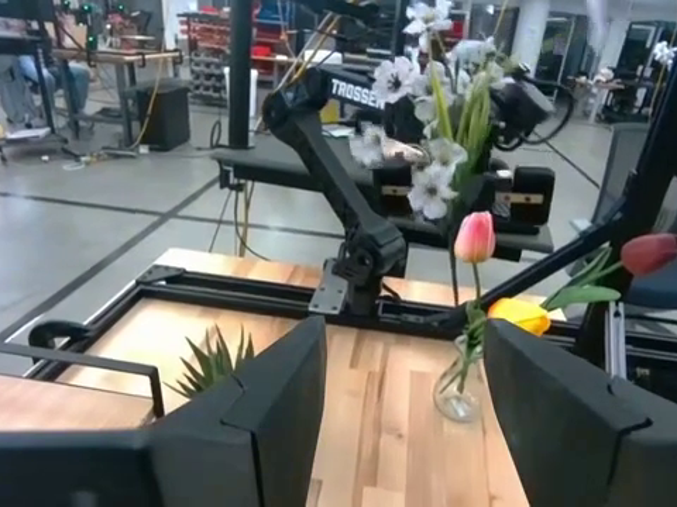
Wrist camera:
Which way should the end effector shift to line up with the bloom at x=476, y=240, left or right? right
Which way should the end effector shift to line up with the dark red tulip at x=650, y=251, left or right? right
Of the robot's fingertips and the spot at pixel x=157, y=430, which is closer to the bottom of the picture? the spot at pixel x=157, y=430
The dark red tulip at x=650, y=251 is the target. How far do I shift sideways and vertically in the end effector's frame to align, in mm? right by 236 millimetres, down by 73 millimetres
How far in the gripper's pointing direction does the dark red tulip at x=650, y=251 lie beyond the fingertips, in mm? around 274 millimetres
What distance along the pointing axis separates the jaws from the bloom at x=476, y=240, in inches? around 12.4 inches
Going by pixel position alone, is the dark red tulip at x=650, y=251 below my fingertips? no
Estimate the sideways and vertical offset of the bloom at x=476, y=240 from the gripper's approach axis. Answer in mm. right by 94 millimetres, down by 76 millimetres
